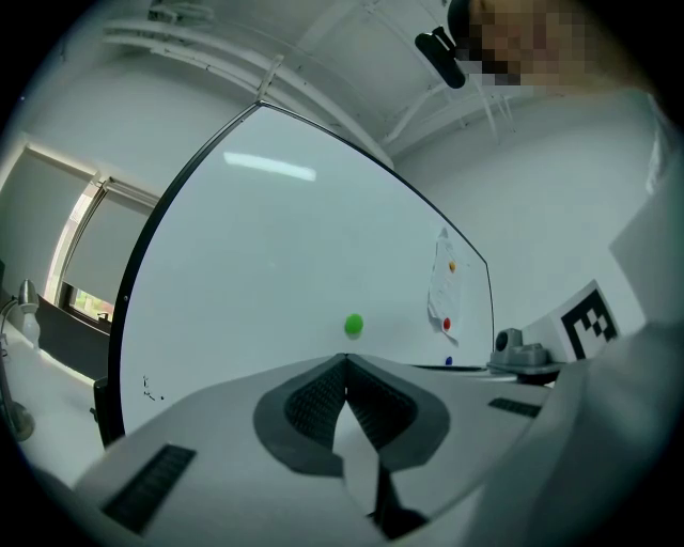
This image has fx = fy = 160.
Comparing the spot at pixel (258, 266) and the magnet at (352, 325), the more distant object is the magnet at (352, 325).
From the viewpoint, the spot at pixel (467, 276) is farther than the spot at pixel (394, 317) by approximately 232 mm.
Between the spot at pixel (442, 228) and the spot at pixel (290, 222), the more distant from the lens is the spot at pixel (442, 228).
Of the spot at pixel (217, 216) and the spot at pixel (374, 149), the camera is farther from the spot at pixel (374, 149).
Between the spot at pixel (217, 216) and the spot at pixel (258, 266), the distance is 87 mm.
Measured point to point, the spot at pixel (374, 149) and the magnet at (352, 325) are 1557 mm apart.
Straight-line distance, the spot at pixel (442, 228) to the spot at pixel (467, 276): 228 mm.
